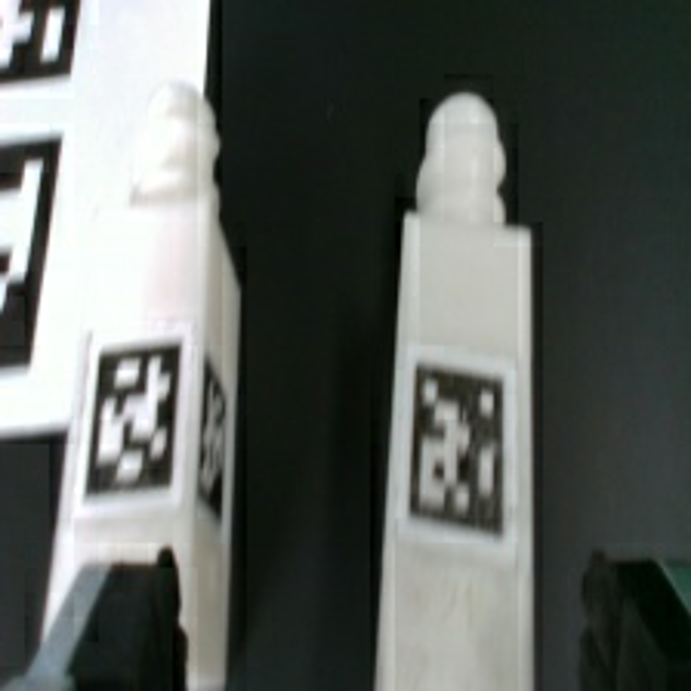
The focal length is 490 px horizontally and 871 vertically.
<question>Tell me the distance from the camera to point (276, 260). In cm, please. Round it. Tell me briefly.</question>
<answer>Roughly 15 centimeters.</answer>
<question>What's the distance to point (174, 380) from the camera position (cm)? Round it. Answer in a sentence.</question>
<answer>I'd estimate 11 centimeters.</answer>
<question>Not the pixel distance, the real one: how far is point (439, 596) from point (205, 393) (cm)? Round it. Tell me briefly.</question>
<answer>6 centimeters</answer>
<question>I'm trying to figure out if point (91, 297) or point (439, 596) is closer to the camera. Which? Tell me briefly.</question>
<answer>Going with point (439, 596).</answer>
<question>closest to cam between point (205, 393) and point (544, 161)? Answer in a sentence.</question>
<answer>I'd say point (205, 393).</answer>
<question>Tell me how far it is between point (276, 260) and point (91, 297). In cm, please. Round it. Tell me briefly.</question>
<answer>Approximately 5 centimeters.</answer>
